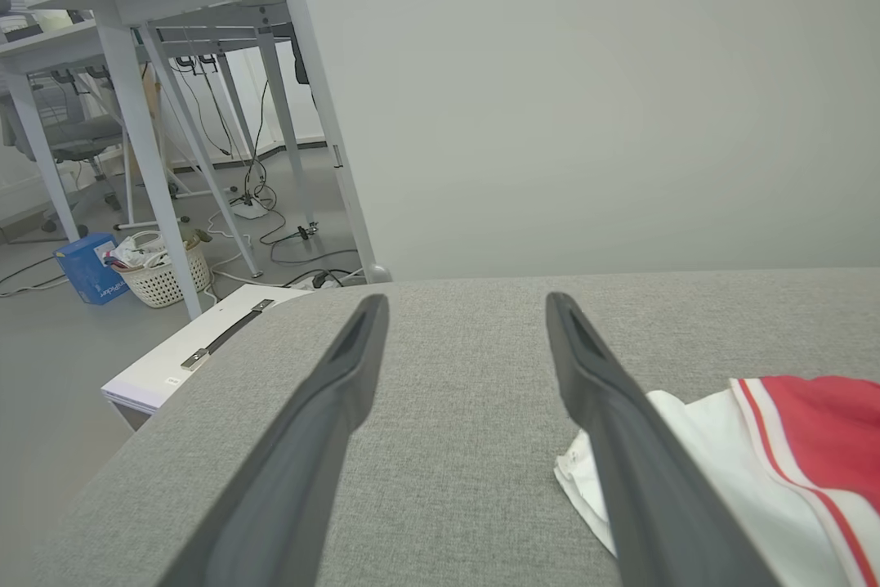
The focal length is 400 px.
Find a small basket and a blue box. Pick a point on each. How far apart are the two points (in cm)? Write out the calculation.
Small basket: at (151, 281), depth ~ 115.6 cm
Blue box: at (96, 281), depth ~ 125.3 cm
Difference across the image ~ 26.2 cm
Depth difference = 125.3 - 115.6 = 9.7 cm
Total distance = sqrt(difference across the image**2 + depth difference**2) = sqrt(26.2**2 + 9.7**2) = 27.9 cm
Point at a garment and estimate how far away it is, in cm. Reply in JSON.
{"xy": [830, 454], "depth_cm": 17.9}
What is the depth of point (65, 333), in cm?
118.6
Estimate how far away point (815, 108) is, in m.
0.436
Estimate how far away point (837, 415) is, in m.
0.189
